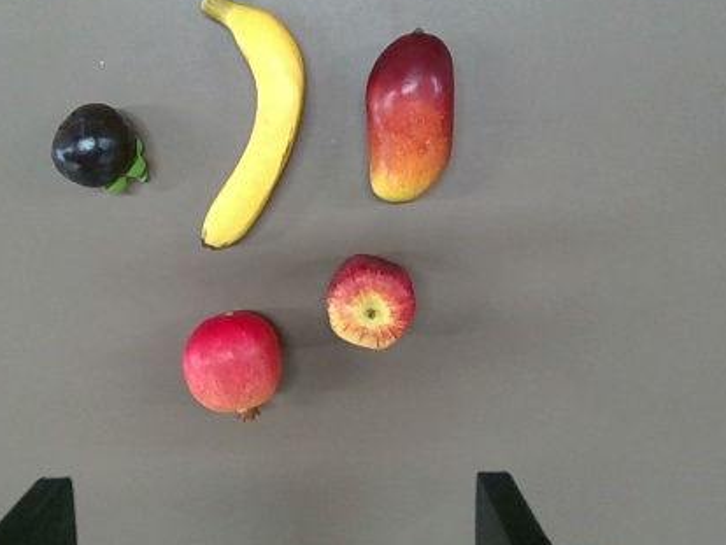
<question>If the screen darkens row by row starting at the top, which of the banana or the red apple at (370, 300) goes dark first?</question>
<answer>the banana</answer>
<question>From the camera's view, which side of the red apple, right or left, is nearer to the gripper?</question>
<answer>left</answer>
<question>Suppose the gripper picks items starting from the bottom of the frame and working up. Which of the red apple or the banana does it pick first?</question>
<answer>the red apple</answer>
